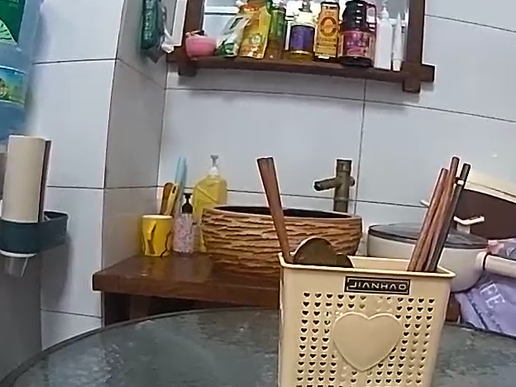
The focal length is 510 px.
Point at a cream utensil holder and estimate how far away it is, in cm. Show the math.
Position in the image: (359, 333)
Opposite edges: (280, 347), (437, 355)
Apparent span = sqrt((437 - 280)**2 + (355 - 347)**2) = 157 px
Physical span ~ 13.2 cm
Distance from the camera = focal length * physical span / apparent span = 510 * 13.2 / 157 = 42.9 cm
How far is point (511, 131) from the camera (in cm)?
143.8
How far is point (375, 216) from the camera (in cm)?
147.9
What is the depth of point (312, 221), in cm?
106.7
